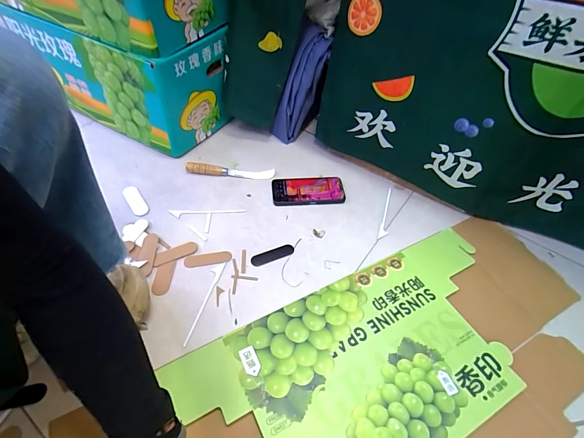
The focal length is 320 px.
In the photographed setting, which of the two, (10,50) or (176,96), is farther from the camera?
(176,96)

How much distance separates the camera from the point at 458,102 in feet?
1.895

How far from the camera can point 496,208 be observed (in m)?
0.683

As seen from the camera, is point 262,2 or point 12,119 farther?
point 262,2

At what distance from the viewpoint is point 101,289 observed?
0.257 m

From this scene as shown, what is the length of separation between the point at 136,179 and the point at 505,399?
808 mm

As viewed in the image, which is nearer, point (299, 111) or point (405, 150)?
point (405, 150)

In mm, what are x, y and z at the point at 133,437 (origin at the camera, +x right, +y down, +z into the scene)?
(-125, 173, 253)

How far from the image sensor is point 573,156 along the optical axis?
1.860 feet

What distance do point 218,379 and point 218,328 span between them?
0.274 feet

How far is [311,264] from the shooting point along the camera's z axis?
24.42 inches

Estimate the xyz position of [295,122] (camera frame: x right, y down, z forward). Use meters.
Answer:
(0.010, -0.249, 0.818)

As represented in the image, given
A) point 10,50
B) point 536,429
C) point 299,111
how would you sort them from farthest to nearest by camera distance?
1. point 299,111
2. point 536,429
3. point 10,50

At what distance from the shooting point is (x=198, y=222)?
2.193ft

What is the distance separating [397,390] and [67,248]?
0.461 metres

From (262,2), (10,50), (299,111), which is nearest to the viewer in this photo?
(10,50)

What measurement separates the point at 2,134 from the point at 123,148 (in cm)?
61.4

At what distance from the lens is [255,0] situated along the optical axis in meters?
0.675

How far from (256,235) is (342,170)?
11.11 inches

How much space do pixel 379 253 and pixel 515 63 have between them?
1.261ft

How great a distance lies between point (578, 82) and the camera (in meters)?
0.481

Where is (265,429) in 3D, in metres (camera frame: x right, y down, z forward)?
(-0.036, 0.285, 0.432)

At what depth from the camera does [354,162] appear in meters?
0.792
